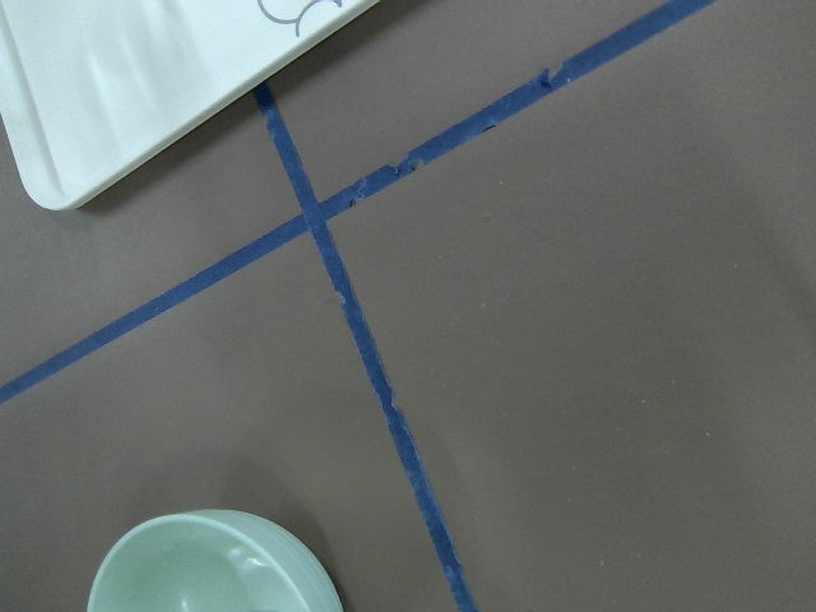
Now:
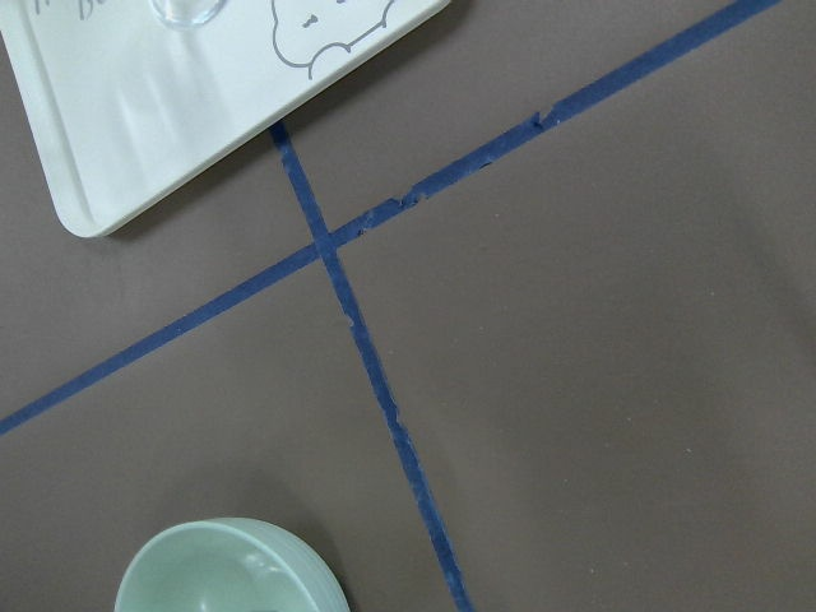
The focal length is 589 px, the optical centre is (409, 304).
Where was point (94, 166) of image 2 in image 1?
[64, 133]
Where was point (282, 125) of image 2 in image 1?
[267, 87]
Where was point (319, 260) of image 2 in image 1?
[308, 233]
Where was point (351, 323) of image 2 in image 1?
[342, 300]
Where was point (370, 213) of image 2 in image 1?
[363, 182]
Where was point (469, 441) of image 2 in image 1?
[470, 426]
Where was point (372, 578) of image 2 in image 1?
[366, 572]
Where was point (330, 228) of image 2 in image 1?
[320, 198]
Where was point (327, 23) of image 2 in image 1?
out of view
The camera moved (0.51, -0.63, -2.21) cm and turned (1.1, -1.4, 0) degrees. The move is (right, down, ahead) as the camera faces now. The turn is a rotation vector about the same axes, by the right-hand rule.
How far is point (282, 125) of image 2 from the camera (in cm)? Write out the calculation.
Match in image 1: (267, 87)
Lens distortion: small
Without the rotation = (267, 87) rotated by (-1.1, 1.4, 0) degrees = (283, 101)
Parallax in y = 101 - 125 = -24 px
Pixels from centre = 101 - 304 = -203 px
Depth = (focal length × move down - pixels from centre × move ahead) / parallax = (589 × (-0.63) - (-203) × (-2.21)) / (-24) = (-371.07 - 448.63) / (-24) = -819.7 / (-24) = 34.2 cm
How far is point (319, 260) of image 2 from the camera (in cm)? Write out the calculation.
Match in image 1: (308, 233)
Lens distortion: small
Without the rotation = (308, 233) rotated by (-1.1, 1.4, 0) degrees = (323, 245)
Parallax in y = 245 - 260 = -15 px
Pixels from centre = 245 - 304 = -59 px
Depth = (focal length × move down - pixels from centre × move ahead) / parallax = (589 × (-0.63) - (-59) × (-2.21)) / (-15) = (-371.07 - 130.39) / (-15) = -501.46 / (-15) = 33.4 cm
